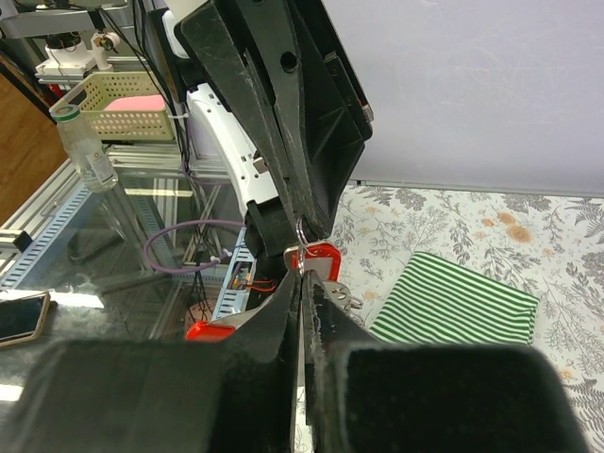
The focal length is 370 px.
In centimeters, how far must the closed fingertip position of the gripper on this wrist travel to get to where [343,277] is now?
44.6

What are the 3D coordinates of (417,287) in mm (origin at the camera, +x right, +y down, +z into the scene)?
(170, 86, 558)

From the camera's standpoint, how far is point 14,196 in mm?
1901

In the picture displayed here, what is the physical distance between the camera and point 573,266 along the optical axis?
58.9 cm

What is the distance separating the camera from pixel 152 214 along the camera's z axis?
0.71m

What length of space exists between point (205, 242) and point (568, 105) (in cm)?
69.1

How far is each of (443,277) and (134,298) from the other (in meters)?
0.48

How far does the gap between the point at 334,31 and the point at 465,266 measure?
501mm

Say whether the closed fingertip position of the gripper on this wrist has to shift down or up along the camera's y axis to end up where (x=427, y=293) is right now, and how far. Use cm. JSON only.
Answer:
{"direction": "down", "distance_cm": 7.6}

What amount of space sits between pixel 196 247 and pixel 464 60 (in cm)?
56.1

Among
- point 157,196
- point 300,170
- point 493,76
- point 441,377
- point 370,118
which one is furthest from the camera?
point 157,196

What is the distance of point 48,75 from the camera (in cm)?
114.7

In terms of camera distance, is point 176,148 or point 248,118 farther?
point 176,148

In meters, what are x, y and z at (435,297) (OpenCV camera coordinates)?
(0.192, 0.099, 0.542)

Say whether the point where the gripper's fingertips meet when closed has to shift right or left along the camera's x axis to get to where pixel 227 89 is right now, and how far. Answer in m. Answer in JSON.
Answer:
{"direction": "left", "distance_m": 0.036}

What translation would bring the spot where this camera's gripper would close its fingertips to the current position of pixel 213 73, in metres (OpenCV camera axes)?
(-0.043, -0.093, 0.025)

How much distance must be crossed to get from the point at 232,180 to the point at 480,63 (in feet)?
1.53

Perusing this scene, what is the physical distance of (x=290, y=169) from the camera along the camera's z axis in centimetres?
16.3

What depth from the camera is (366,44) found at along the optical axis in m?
0.63

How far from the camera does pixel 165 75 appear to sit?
0.52 meters

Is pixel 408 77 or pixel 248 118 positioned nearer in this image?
pixel 248 118

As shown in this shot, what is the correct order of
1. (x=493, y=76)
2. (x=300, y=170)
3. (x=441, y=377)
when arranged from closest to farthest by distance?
1. (x=441, y=377)
2. (x=300, y=170)
3. (x=493, y=76)

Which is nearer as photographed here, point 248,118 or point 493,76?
point 248,118

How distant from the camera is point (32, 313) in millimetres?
545

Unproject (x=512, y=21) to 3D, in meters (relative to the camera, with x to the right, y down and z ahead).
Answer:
(0.325, -0.328, 0.572)

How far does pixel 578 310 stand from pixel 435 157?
1.233 ft

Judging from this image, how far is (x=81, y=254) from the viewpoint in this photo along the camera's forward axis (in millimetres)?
641
